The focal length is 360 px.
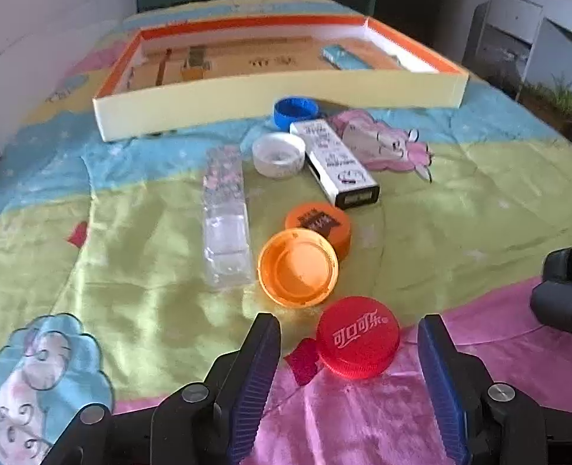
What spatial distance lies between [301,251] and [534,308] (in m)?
0.096

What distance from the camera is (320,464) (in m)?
0.096

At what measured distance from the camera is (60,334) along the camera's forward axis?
12.8cm

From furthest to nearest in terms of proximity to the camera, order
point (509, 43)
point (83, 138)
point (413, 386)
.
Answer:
point (509, 43)
point (83, 138)
point (413, 386)

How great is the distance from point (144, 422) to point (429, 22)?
2.598 m

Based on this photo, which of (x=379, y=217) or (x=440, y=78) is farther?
(x=440, y=78)

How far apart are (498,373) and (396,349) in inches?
1.74

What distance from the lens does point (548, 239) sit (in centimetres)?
16.5

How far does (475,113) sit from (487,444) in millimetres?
297

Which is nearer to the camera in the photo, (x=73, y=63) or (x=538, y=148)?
(x=538, y=148)

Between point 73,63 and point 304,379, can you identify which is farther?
point 73,63

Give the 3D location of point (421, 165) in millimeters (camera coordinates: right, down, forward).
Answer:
(84, -42, 214)

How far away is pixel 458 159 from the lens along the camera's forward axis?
0.220 meters

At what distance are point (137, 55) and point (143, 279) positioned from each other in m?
0.313

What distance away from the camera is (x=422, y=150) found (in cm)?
22.6

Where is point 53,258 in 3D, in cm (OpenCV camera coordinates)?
(-12.0, 1.3, 15.8)

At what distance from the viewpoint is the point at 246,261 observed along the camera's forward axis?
0.145 meters

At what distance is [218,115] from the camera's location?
24.5 cm

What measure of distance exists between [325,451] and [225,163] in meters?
0.139

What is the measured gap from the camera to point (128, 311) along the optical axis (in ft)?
0.455

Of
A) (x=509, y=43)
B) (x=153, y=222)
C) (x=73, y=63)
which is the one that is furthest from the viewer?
(x=509, y=43)

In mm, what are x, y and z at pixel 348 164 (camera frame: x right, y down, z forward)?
(34, -37, 194)

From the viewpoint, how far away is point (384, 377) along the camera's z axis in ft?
0.387
